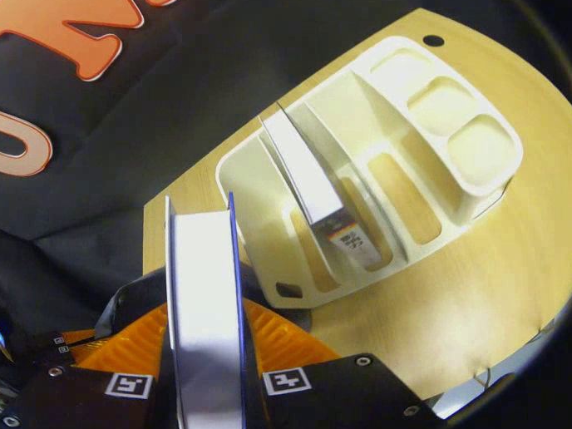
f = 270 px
Camera-to-point (x=251, y=108) range? A rough figure will do. Answer in a sentence.
Its depth is about 0.61 metres.

Next: point (x=276, y=377) or the shelf @ (x=395, y=161), which is closer to the camera? Answer in a sentence.
Point (x=276, y=377) sits closer.

depth of point (x=271, y=223)
A rough figure will do. Answer in a sentence.
Point (x=271, y=223) sits about 0.43 metres away.

Which of point (x=93, y=86) and the book @ (x=206, y=320) is at the greater distance from the camera? Answer in a sentence.
Point (x=93, y=86) is further.

which of point (x=59, y=94) and point (x=205, y=125) does the camera see from farther away
Tell me briefly.
Probably point (x=205, y=125).

Range to point (x=323, y=29)? A rough figure will do. Tell me briefly.
Somewhere near 0.46 metres.

